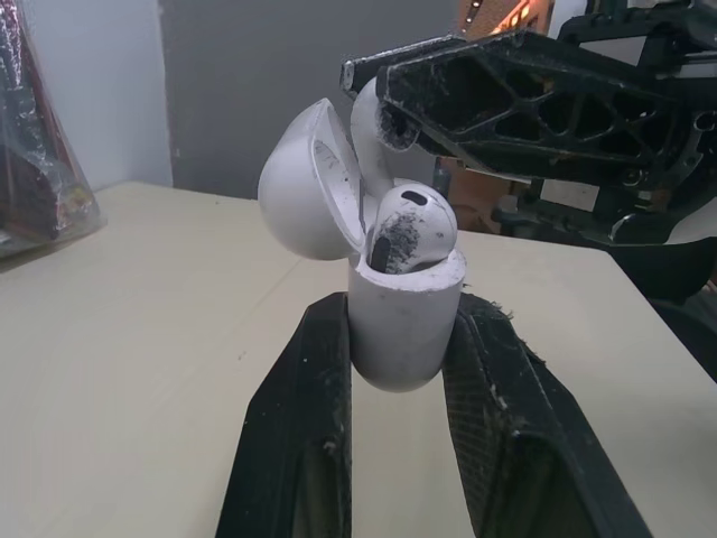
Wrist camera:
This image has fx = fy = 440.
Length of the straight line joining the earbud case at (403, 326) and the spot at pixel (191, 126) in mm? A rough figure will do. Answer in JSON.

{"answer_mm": 863}

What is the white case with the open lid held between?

Two black gripper fingers

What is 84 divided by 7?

84 divided by 7 is 12.

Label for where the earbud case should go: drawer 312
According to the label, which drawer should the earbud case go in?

Drawer 312

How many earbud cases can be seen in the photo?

There is one earbud case.

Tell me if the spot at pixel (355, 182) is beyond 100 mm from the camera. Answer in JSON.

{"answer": false}

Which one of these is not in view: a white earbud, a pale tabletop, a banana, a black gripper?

Banana

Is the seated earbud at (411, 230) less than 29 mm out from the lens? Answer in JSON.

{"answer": false}

